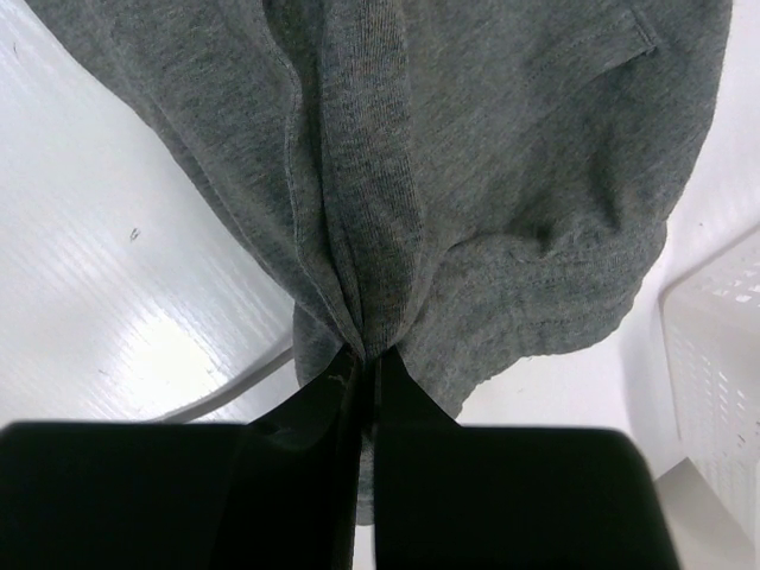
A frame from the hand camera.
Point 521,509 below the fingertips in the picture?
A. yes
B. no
A. yes
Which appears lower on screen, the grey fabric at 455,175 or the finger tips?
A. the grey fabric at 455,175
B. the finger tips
B. the finger tips
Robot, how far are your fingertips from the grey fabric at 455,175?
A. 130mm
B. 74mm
B. 74mm
